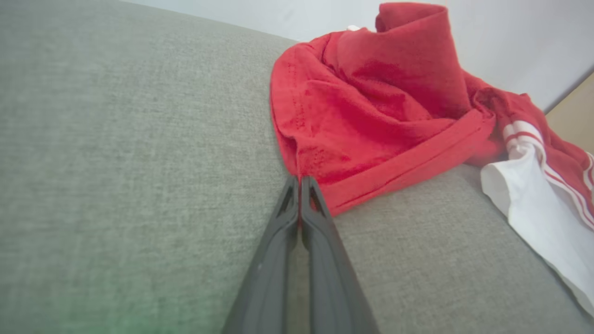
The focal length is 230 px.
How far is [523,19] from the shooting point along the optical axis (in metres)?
0.546

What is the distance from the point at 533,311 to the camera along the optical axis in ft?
0.388
